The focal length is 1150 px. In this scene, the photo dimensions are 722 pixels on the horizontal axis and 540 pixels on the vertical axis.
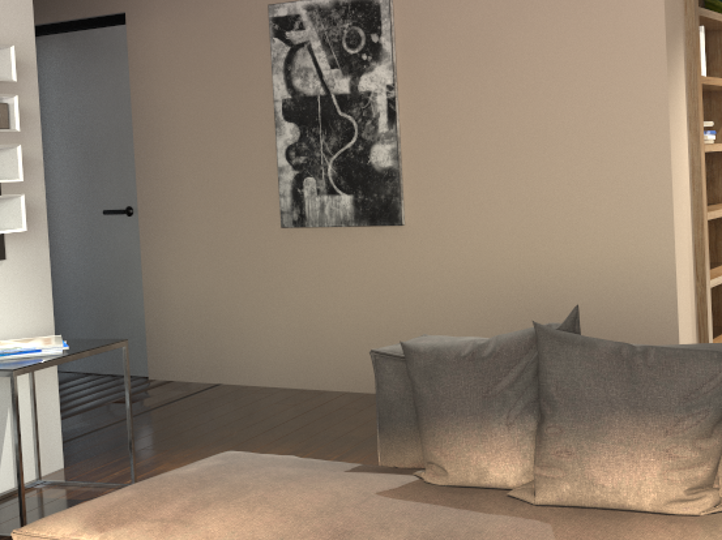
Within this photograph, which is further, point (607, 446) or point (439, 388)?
point (439, 388)

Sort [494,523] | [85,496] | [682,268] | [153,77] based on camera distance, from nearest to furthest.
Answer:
[494,523] < [85,496] < [682,268] < [153,77]

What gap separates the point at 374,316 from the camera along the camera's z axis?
19.3 ft

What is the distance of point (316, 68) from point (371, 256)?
100 centimetres

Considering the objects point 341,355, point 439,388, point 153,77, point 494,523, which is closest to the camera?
point 494,523

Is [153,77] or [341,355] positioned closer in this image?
[341,355]

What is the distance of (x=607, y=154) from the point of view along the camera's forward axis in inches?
199

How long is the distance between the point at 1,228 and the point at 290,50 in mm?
2069

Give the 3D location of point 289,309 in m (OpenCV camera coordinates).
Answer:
(-0.37, 0.21, 6.17)

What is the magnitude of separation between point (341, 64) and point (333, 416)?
1747 millimetres

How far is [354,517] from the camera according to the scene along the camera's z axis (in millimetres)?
2479

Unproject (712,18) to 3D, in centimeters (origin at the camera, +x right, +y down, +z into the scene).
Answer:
(169, -121, 533)

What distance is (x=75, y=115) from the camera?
22.9 ft

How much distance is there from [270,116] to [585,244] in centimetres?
189

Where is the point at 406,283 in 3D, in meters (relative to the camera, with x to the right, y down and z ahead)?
(0.23, 0.07, 5.74)

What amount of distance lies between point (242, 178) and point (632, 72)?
7.49ft

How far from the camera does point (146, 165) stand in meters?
6.64

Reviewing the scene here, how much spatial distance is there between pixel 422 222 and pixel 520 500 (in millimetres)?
3244

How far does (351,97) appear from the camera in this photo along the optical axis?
5767 mm

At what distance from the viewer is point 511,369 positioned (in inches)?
103

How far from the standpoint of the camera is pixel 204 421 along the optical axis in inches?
218

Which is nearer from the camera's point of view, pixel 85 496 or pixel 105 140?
pixel 85 496

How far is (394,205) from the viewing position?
18.7 feet
